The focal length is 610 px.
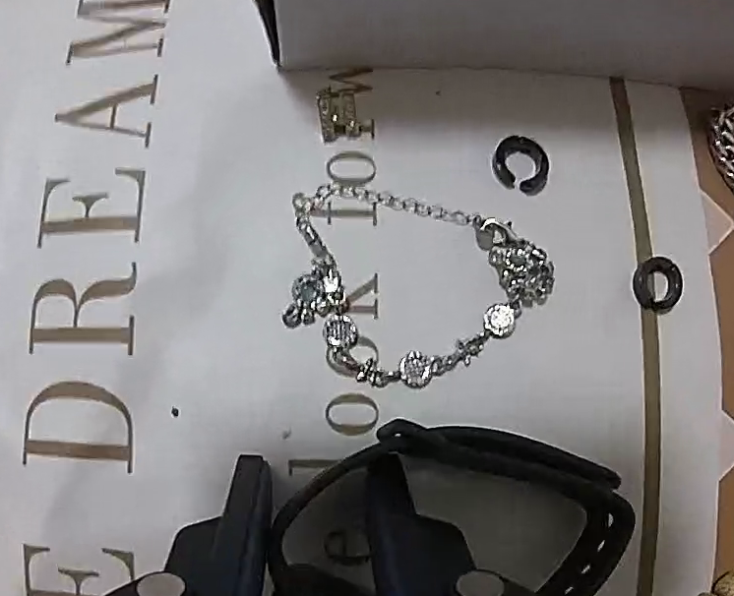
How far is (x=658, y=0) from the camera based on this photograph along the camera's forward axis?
0.12m

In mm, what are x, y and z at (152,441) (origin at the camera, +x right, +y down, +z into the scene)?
(-47, 32, 126)

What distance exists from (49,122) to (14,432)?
0.08 metres

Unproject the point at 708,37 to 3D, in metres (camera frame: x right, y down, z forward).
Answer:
(0.090, -0.067, 0.128)

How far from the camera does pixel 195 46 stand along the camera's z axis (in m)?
0.14

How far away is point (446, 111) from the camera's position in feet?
0.48

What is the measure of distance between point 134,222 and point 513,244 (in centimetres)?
9.0

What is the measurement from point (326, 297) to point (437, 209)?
0.03 metres

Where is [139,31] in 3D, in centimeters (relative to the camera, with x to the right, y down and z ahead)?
(-6.0, -7.3, 14.5)

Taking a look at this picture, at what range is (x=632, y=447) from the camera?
13.5cm

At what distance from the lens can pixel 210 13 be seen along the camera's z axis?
0.15 metres

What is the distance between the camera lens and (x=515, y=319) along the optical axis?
0.14 metres

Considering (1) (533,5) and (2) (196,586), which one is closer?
(2) (196,586)

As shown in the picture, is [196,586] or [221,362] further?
[221,362]

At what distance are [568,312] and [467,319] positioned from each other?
0.083ft

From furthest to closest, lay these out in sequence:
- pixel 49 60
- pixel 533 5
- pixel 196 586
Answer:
pixel 49 60 > pixel 533 5 > pixel 196 586

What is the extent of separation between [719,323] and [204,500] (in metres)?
0.14

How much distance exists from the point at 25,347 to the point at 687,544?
0.567 ft

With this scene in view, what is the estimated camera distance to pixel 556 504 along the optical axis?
0.13m

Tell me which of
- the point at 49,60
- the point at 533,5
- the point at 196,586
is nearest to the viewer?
the point at 196,586

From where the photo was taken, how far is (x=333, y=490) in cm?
12.7

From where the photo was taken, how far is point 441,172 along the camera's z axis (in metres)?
0.14

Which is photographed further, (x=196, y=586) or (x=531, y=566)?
(x=531, y=566)
